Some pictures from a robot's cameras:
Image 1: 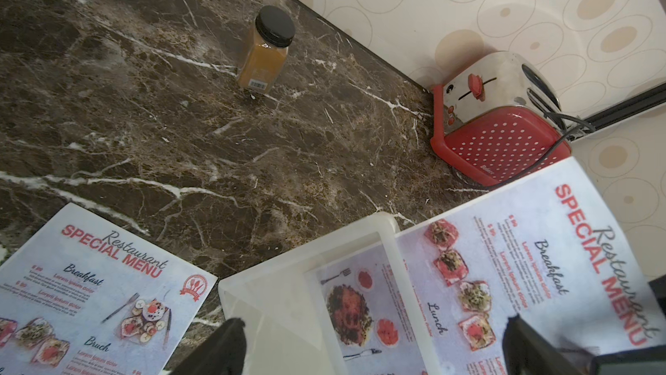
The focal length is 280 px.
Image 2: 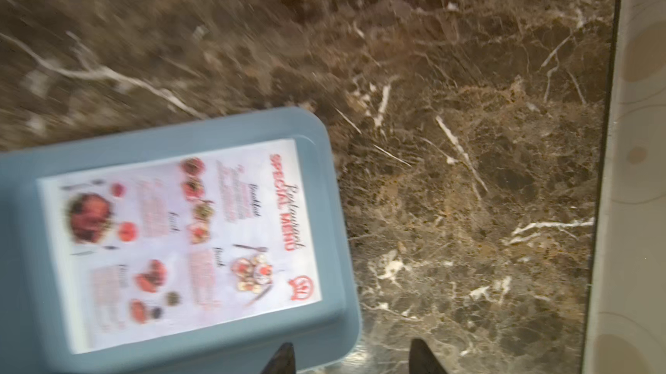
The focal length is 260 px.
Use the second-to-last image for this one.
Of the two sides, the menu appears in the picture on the left.
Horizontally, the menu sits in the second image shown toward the left.
